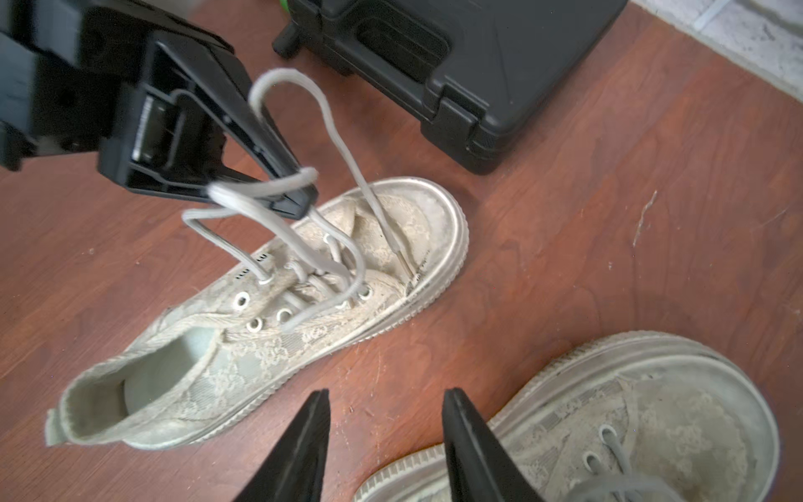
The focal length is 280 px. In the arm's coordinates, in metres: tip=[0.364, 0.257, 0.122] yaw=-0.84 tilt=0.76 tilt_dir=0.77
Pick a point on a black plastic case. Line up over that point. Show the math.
Black plastic case: at (469, 61)
Spot straight below the gripper: (395, 371)
Error right in the picture: about 0.052 m
Error up in the picture: about 0.188 m
Picture right, in the arm's axes = (cos(yaw), sin(yaw)) = (cos(-0.84), sin(-0.84)) = (0.667, -0.745)
Picture up, in the arm's axes = (-sin(yaw), cos(yaw)) = (0.745, 0.667)
Move = error right * picture right + error up * picture up = 0.052 * (0.667, -0.745) + 0.188 * (0.745, 0.667) = (0.175, 0.087) m
Target = tip + move = (0.364, 0.257) + (0.175, 0.087) = (0.539, 0.344) m
Distance to move = sqrt(0.175^2 + 0.087^2) = 0.195 m
Already lined up (within 0.02 m)? 0.195 >= 0.02, so no
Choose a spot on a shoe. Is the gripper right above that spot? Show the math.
Shoe: at (297, 304)
Spot straight below the gripper: (395, 371)
Error right in the picture: about -0.052 m
Error up in the picture: about 0.038 m
Picture right, in the arm's axes = (cos(yaw), sin(yaw)) = (cos(-0.84), sin(-0.84)) = (0.667, -0.745)
Picture up, in the arm's axes = (-sin(yaw), cos(yaw)) = (0.745, 0.667)
Move = error right * picture right + error up * picture up = -0.052 * (0.667, -0.745) + 0.038 * (0.745, 0.667) = (-0.006, 0.064) m
Target = tip + move = (0.364, 0.257) + (-0.006, 0.064) = (0.358, 0.321) m
Distance to move = sqrt((-0.006)^2 + 0.064^2) = 0.064 m
Lined up (within 0.02 m)? 0.064 >= 0.02, so no
